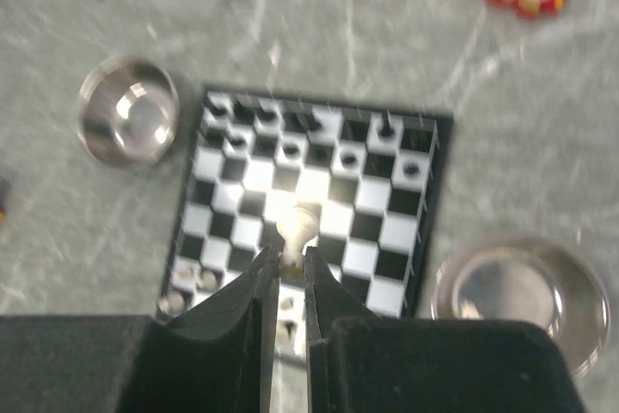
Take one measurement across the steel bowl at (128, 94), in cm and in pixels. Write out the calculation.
Real size: about 13.0 cm
Edge pixels: (127, 166), (130, 58)
Size in pixels = sqrt((130 - 127)^2 + (166 - 58)^2) = 108 px
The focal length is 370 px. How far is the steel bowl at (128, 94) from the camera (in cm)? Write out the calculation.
Depth = focal length * real size / size in pixels = 370 * 13.0 / 108 = 44.5 cm
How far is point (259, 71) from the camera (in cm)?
44.0
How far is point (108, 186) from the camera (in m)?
0.482
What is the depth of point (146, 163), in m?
0.428
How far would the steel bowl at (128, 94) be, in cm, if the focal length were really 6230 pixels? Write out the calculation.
Depth = focal length * real size / size in pixels = 6230 * 13.0 / 108 = 749.9 cm
